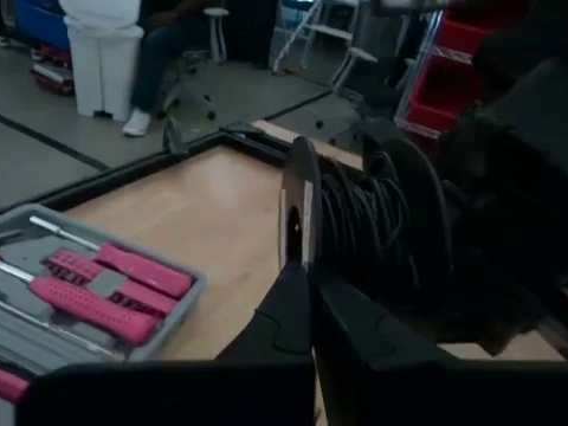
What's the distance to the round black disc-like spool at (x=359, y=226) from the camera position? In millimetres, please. 123 millimetres.
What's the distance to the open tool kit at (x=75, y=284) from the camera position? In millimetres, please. 314 millimetres.
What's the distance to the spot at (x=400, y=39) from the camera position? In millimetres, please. 3130 millimetres.
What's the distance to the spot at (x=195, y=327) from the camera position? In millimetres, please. 323 millimetres.
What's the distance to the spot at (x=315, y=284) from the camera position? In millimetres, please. 91 millimetres.
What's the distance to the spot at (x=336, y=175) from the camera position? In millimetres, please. 133 millimetres.
